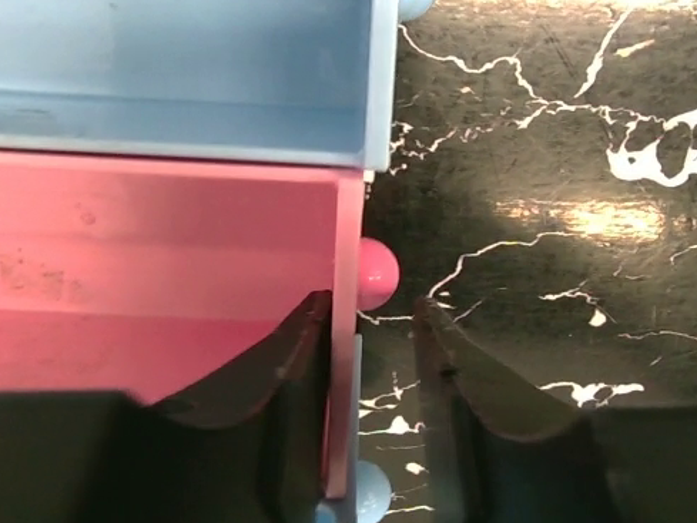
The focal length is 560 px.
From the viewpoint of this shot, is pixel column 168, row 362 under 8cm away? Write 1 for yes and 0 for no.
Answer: 0
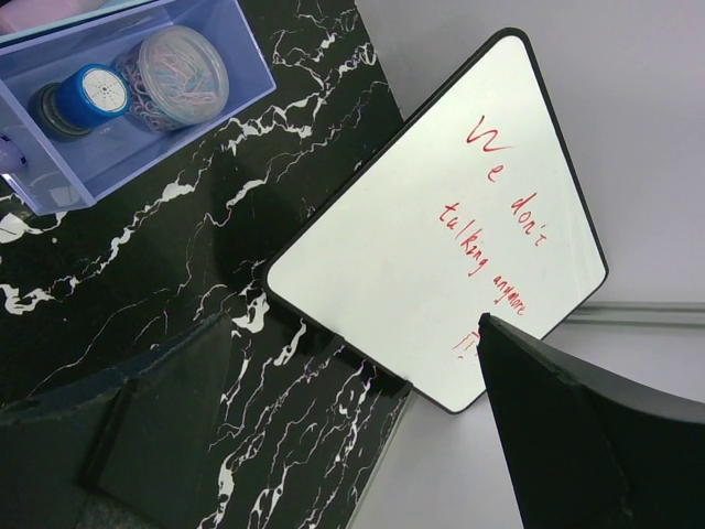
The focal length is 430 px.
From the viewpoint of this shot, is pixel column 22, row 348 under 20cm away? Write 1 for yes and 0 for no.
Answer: 0
